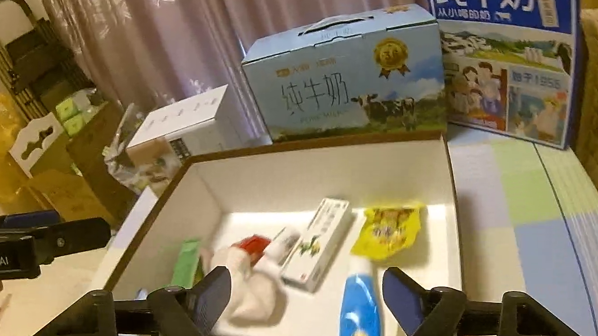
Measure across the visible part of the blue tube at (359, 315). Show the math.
Physical span ≈ 4.1 cm
Edge pixels: (339, 315), (380, 315)
Span in the image = 380 - 339 = 41 px
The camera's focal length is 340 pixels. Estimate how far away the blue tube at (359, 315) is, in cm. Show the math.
Depth = focal length * physical span / span in the image = 340 * 4.1 / 41 = 34.0 cm
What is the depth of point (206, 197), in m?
0.49
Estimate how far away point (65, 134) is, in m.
1.19
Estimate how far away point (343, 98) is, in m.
0.46
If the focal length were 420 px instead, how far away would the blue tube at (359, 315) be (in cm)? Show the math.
Depth = focal length * physical span / span in the image = 420 * 4.1 / 41 = 42.0 cm
